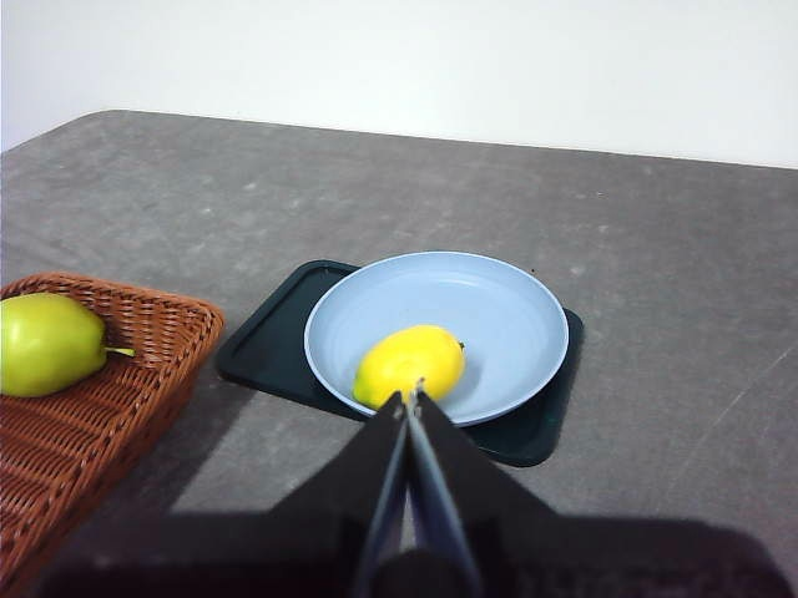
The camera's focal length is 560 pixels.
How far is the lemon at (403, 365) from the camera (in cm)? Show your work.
Physical size: about 7.6 cm
Opposite edges: (355, 374), (464, 356)
Apparent size = sqrt((464 - 355)^2 + (374 - 356)^2) = 110 px
Depth = focal length * physical size / apparent size = 560 * 7.6 / 110 = 38.7 cm
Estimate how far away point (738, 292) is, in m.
0.494
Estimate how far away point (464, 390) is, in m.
0.409
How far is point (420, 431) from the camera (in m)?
0.107
